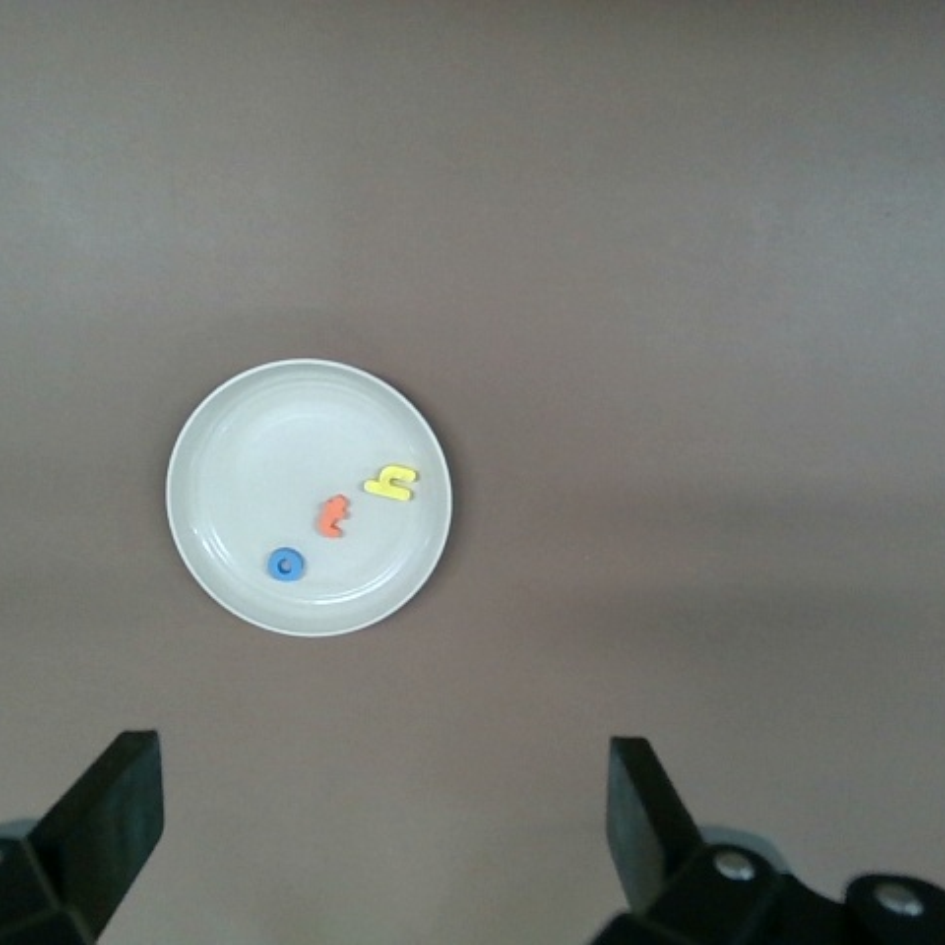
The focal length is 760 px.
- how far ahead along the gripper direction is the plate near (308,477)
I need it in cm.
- 39 cm
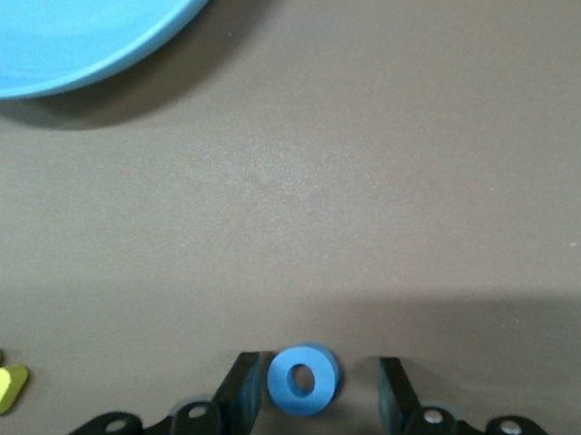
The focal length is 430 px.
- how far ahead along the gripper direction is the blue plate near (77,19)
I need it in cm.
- 3 cm
